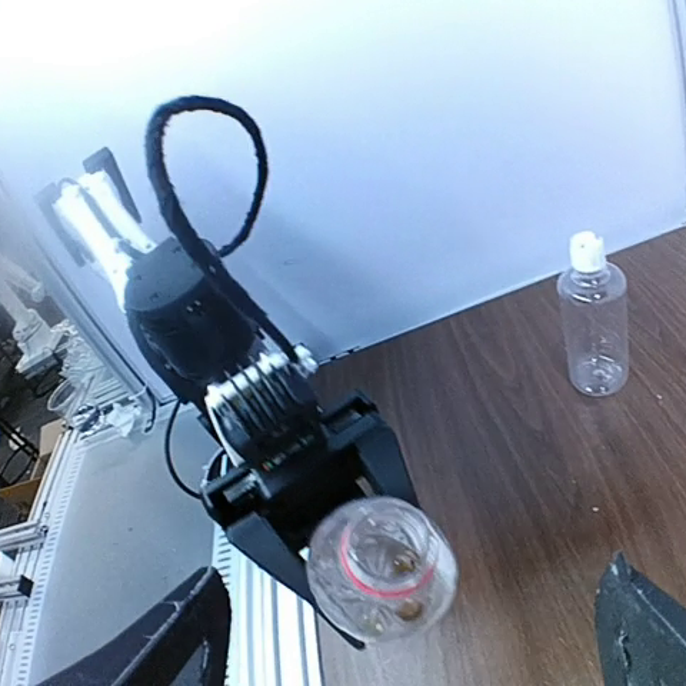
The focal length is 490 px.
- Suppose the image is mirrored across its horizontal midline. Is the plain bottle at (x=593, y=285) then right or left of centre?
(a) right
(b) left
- a
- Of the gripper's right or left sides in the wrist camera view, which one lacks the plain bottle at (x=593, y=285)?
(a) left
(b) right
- a
